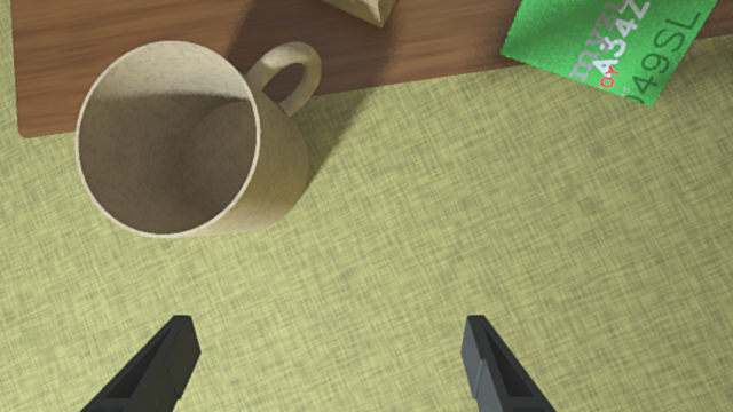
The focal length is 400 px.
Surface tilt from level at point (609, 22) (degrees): 23 degrees
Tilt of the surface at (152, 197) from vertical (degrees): 1 degree
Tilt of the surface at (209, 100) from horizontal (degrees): 89 degrees
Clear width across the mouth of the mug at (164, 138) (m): 0.09 m
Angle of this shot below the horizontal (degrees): 83 degrees
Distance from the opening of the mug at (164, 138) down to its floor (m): 0.08 m
